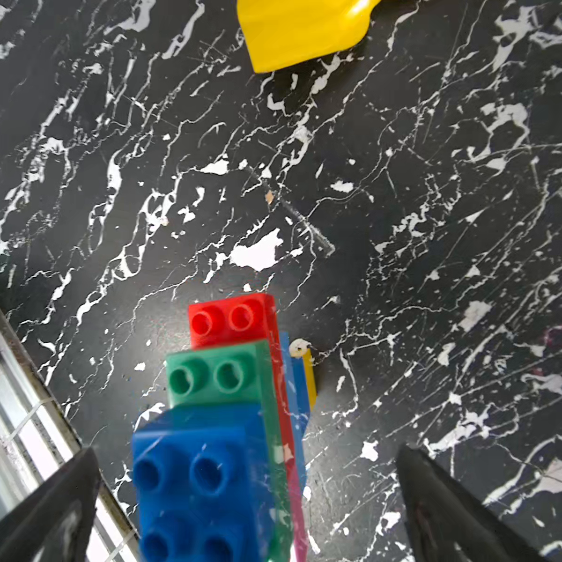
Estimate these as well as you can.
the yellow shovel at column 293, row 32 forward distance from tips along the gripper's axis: 202 mm.
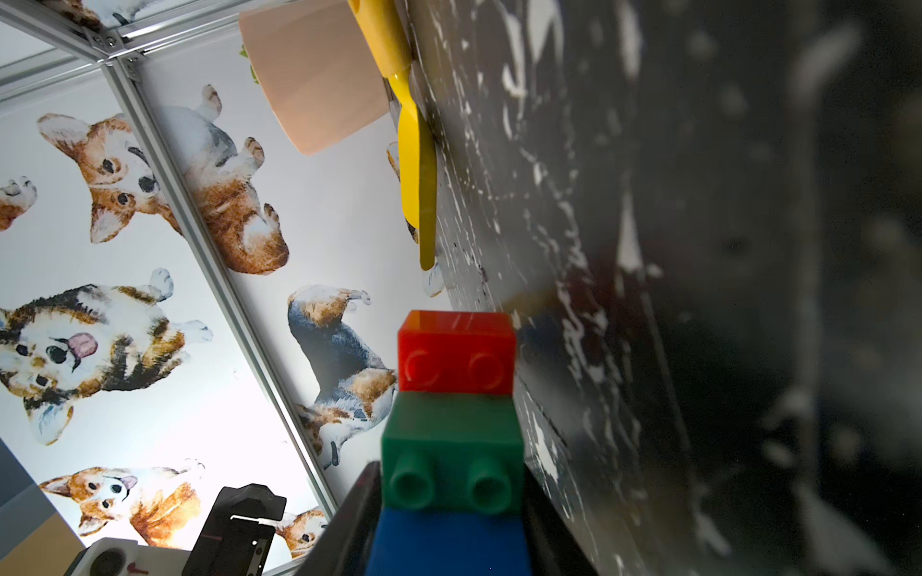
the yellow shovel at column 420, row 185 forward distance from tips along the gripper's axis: 125 mm.
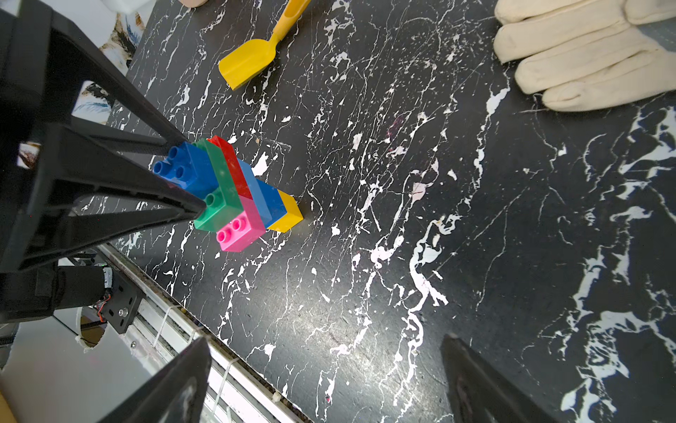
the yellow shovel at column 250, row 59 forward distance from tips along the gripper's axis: 364 mm.
